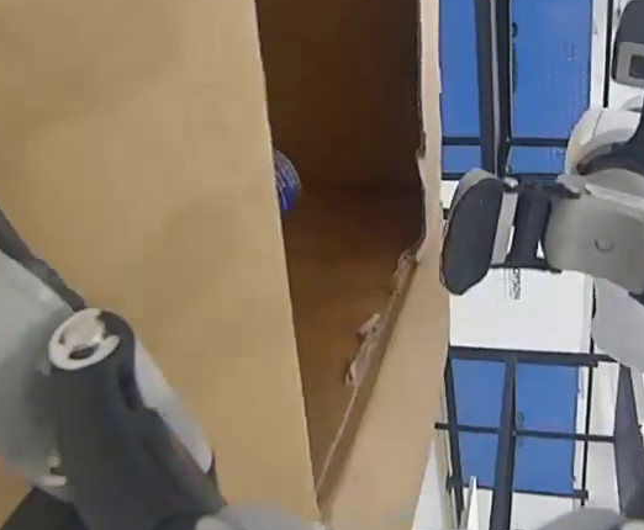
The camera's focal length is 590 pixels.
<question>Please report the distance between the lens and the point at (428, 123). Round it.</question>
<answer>14 inches</answer>
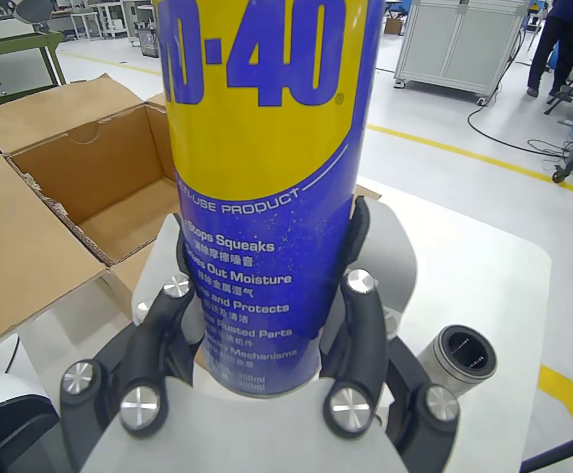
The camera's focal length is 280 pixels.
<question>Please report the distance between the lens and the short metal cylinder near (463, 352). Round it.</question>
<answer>11 inches</answer>
